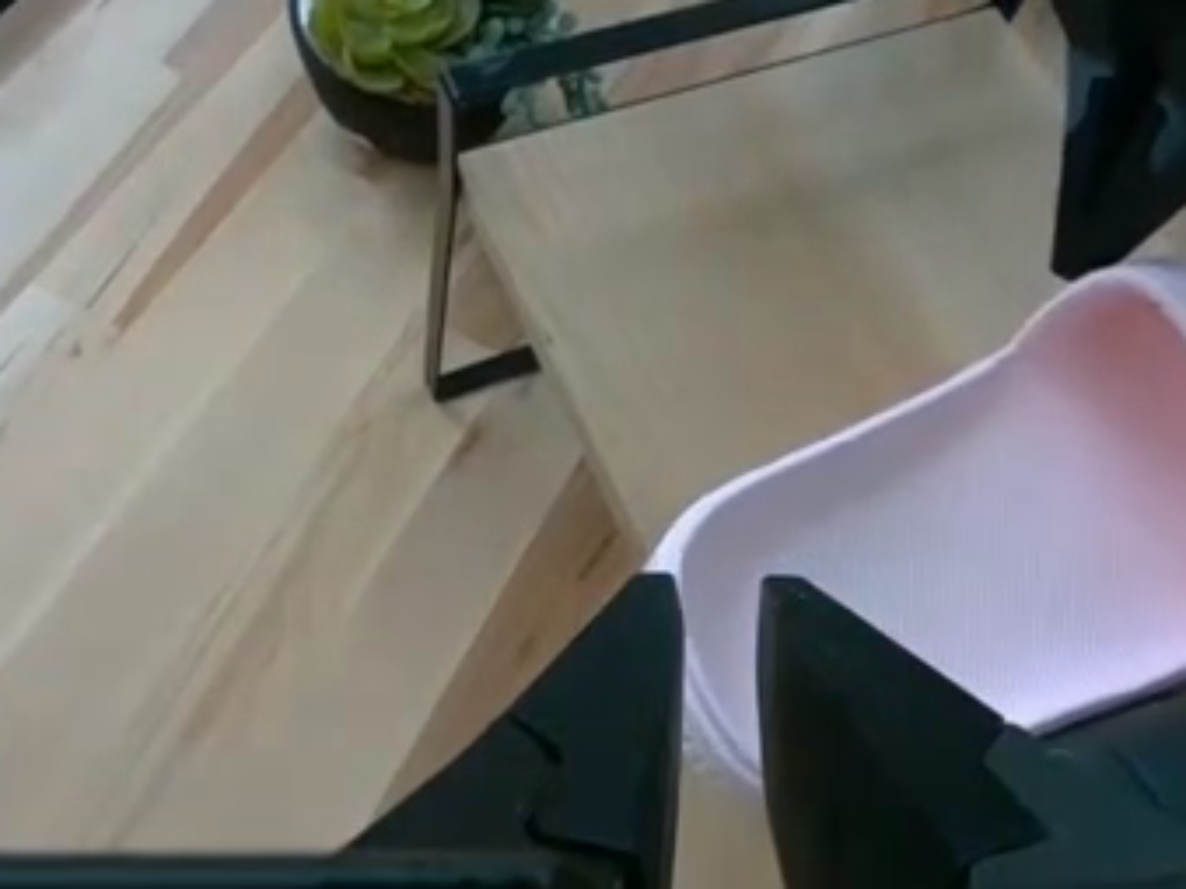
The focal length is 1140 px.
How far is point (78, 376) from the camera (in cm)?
43.6
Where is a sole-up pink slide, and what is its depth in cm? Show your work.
Pixel: (1135, 502)
Edges: (1013, 345), (1129, 694)
Size in the image = √((1129 - 1013)² + (694 - 345)²) = 368 px
Physical size ≈ 8.7 cm
Depth = focal length × physical size / size in the image = 1140 × 8.7 / 368 = 27.0 cm
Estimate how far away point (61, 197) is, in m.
0.466
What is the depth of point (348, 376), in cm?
45.5
